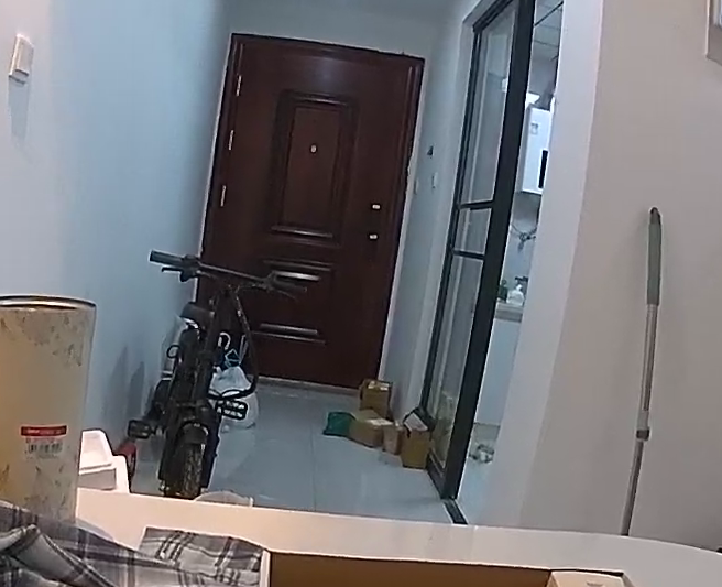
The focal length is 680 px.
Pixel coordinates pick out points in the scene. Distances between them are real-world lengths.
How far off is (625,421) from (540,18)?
5.584ft

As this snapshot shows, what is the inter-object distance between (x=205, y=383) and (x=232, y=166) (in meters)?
1.98

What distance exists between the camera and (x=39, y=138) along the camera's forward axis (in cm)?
137.9

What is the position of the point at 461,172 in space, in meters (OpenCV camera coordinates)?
(0.493, -0.601, 3.265)

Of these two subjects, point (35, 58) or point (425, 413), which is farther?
point (425, 413)

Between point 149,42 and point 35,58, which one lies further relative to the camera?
point 149,42

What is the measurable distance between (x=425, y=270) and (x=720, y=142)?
2.13m

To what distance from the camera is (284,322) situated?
4.20 m

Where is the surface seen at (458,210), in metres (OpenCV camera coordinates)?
(0.467, -0.403, 3.225)

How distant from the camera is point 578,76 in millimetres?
1668

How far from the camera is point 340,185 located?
4.18m

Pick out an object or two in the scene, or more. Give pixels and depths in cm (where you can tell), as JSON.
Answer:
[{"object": "tall cream tumbler", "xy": [37, 400], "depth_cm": 40.3}, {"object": "white round table", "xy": [514, 552]}]

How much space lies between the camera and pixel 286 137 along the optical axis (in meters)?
4.12

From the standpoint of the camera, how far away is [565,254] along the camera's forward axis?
64.07 inches

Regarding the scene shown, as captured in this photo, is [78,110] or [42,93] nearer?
[42,93]

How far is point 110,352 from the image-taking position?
2.25m

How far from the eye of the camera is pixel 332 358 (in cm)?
424.1

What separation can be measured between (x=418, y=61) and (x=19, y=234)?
10.802 ft
